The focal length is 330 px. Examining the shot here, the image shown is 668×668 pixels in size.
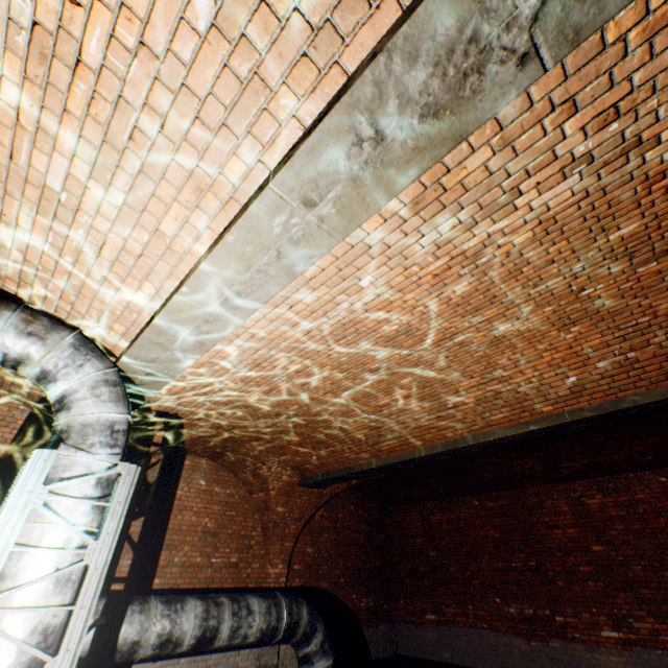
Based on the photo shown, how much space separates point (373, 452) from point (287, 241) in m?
5.43

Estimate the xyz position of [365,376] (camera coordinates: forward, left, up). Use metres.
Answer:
(4.64, -0.44, -0.59)

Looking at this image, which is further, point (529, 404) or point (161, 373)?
point (529, 404)

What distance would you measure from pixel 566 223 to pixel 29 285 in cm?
456

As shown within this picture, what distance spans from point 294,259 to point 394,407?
12.2ft

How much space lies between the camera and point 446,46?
136 cm

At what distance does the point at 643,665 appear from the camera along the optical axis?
6.35m

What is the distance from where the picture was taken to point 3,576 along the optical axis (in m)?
2.35

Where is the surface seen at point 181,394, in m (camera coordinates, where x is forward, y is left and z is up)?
(4.56, 2.09, -0.82)

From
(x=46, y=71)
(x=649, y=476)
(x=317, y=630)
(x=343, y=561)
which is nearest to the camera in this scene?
(x=46, y=71)

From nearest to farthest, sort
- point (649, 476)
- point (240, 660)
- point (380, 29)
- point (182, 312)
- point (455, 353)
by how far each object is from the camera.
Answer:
point (380, 29)
point (182, 312)
point (455, 353)
point (240, 660)
point (649, 476)

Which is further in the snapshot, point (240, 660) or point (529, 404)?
point (240, 660)

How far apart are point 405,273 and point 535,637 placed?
380 inches

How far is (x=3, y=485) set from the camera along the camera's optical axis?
5.44 meters

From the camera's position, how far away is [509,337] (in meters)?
3.84

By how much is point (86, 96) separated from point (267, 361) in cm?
281

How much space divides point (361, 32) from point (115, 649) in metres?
6.04

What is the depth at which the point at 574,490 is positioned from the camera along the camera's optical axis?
26.8 feet

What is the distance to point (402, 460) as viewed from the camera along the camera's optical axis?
20.8 feet

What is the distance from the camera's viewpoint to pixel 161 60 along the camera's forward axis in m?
1.64

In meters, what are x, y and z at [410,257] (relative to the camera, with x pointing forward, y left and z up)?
(2.65, -0.61, 0.61)

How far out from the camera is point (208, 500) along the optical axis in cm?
768
